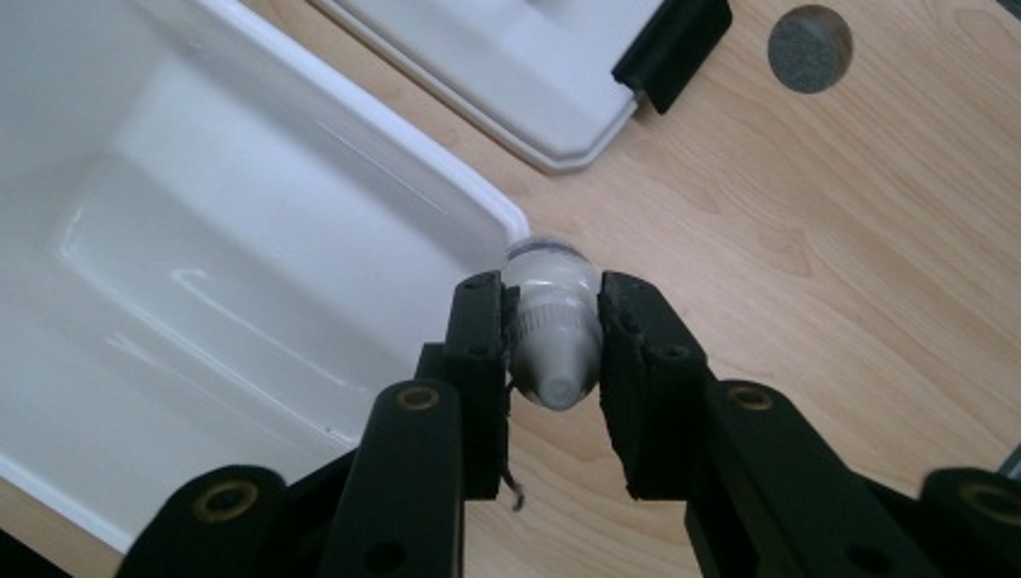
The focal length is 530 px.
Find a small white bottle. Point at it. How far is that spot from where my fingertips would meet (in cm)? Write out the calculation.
Where the fingertips would meet: pixel (551, 319), depth ≈ 11.2 cm
Small white bottle: pixel (550, 326), depth ≈ 9.4 cm
Ahead = object depth − fingertip depth = 9.4 − 11.2 = -1.8 cm
Right of the fingertips ≈ -0.2 cm
Down from the fingertips ≈ 0.0 cm
Total distance = √(ahead² + right² + down²) = √((-1.8)² + (-0.2)² + 0.0²) = 1.8 cm
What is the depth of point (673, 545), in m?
0.318
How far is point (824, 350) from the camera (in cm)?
31.0
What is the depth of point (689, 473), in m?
0.079
